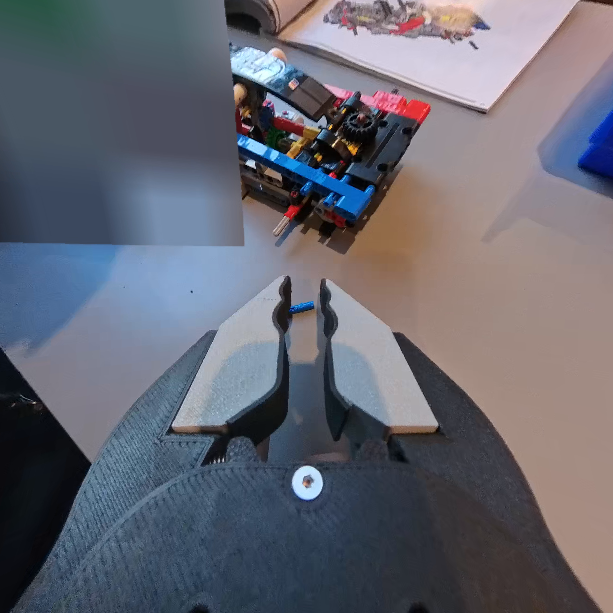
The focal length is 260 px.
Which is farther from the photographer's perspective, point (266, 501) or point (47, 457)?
point (47, 457)

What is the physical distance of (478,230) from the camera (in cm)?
18.0

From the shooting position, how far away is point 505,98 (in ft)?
0.735

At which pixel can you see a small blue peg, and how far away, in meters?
(301,306), 0.167 meters

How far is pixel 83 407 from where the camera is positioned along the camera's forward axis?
0.529 ft

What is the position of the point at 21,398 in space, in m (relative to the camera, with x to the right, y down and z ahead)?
(-0.186, 0.060, 0.168)

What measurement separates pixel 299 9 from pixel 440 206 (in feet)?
0.994

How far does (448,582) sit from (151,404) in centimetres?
7.1

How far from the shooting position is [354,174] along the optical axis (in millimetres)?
149

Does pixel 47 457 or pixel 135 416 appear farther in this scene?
pixel 47 457

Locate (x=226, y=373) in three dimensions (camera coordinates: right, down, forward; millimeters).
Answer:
(-24, 20, 78)

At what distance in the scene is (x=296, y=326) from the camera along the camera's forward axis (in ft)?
0.549

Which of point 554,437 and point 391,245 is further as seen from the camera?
point 391,245

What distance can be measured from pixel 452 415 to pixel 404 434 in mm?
15

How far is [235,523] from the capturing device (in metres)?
0.044

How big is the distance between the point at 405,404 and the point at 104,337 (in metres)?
0.198

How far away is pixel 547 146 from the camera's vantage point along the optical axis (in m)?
0.200

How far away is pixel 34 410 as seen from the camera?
0.165m
